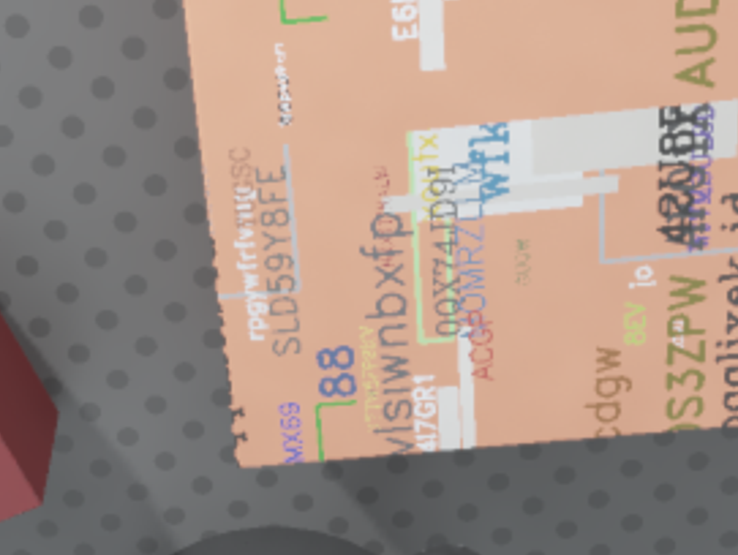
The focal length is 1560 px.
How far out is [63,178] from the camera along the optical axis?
34.0 centimetres

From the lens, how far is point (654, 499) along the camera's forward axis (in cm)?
39.0

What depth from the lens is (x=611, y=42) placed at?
28.9cm

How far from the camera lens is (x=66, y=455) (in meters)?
0.371

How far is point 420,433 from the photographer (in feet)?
1.055

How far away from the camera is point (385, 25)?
0.284 metres

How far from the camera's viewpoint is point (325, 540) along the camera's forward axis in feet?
1.259

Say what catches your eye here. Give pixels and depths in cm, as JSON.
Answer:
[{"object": "box", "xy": [551, 20], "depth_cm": 28.6}]

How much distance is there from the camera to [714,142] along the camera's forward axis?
0.983ft
